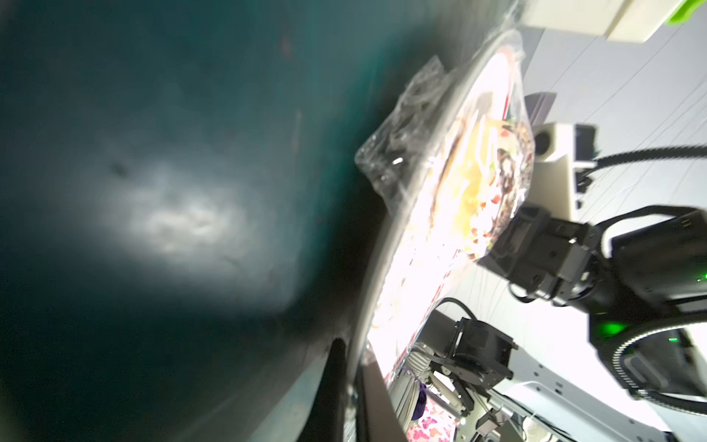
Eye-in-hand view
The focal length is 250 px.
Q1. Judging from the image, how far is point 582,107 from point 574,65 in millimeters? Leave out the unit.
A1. 84

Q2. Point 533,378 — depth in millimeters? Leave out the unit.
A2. 370

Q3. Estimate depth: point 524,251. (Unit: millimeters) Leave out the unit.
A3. 213

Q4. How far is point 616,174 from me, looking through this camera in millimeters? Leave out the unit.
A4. 516

